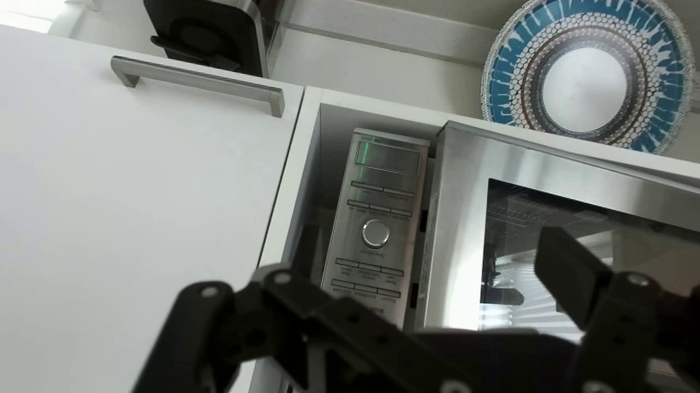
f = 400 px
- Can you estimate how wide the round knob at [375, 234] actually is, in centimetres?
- Approximately 2.9 cm
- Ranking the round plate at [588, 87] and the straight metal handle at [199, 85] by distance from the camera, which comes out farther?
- The round plate
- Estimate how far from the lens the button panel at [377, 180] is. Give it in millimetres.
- Approximately 417 mm
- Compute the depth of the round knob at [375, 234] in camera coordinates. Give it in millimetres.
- Approximately 394 mm
